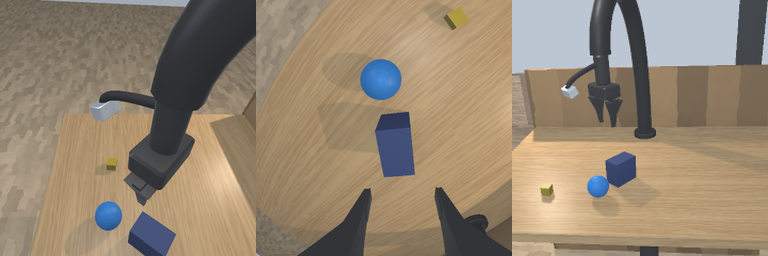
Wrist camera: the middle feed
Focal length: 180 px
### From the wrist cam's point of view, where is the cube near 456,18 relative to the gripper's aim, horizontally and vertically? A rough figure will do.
84 mm to the right, then 175 mm up

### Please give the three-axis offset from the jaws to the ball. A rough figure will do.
28 mm to the left, then 78 mm up, then 129 mm forward

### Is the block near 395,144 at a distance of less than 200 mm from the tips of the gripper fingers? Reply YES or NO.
YES

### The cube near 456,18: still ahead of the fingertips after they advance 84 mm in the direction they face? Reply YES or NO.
YES

